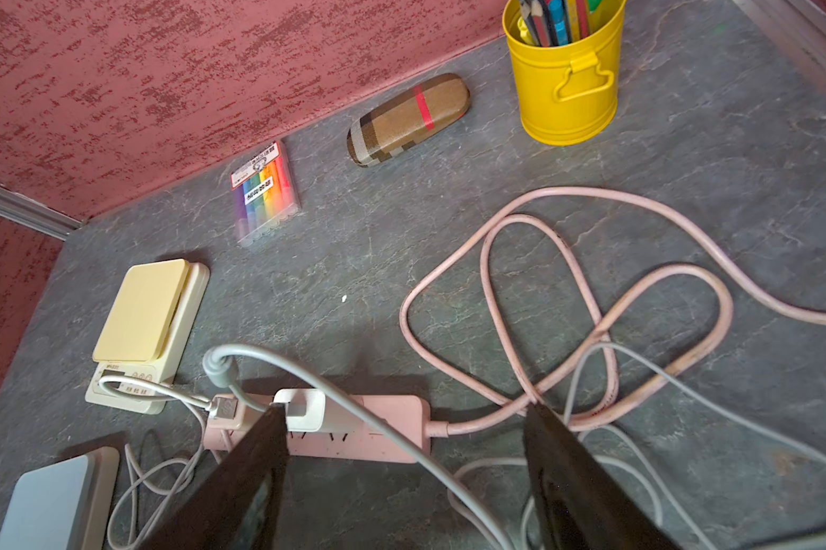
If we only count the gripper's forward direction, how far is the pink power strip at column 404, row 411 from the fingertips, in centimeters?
roughly 13.2cm
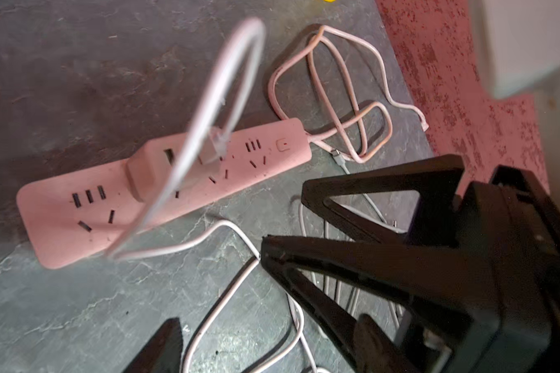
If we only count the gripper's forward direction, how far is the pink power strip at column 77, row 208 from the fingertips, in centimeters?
roughly 6.6cm
